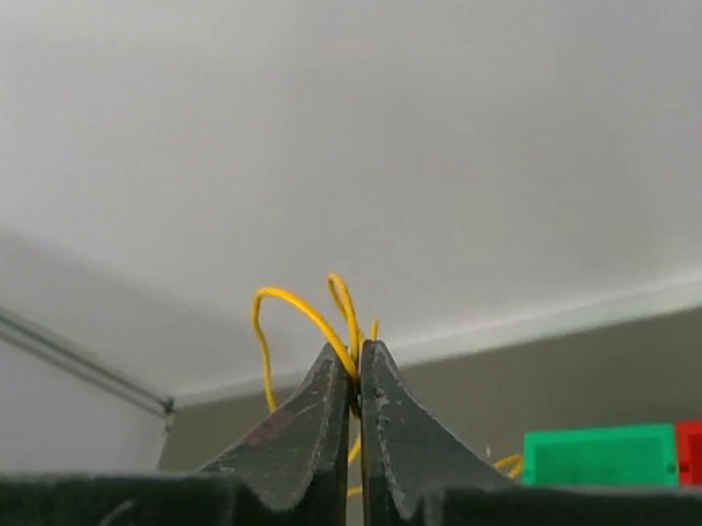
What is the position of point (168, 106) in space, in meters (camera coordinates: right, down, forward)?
(-0.155, -0.133, 0.547)

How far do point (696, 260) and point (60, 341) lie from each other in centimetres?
85.0

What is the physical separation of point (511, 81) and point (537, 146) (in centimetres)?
6.9

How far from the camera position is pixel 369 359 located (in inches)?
4.98

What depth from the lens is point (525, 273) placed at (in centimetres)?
65.3

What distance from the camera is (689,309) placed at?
0.591 metres

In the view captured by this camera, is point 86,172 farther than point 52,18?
Yes

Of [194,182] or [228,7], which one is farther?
[194,182]

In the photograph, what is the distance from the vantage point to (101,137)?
59.0 cm

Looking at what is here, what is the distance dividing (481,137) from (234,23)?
0.211m

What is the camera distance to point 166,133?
575mm

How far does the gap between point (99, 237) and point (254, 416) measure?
1.101 ft

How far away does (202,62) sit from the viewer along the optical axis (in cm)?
50.3

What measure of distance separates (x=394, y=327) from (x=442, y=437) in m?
0.698

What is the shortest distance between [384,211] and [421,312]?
179mm

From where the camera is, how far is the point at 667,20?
411 mm

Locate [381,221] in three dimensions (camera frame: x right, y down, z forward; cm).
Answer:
(3.0, -4.1, 62.6)

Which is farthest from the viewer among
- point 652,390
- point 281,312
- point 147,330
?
point 147,330

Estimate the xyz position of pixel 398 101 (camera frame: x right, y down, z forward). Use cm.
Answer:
(3.8, -12.7, 50.2)

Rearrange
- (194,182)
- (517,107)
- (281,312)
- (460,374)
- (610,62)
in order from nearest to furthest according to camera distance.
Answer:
(610,62) < (517,107) < (194,182) < (460,374) < (281,312)

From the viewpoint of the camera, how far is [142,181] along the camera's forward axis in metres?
0.633

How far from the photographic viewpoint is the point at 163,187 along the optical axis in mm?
635

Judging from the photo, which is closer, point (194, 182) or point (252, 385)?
point (194, 182)
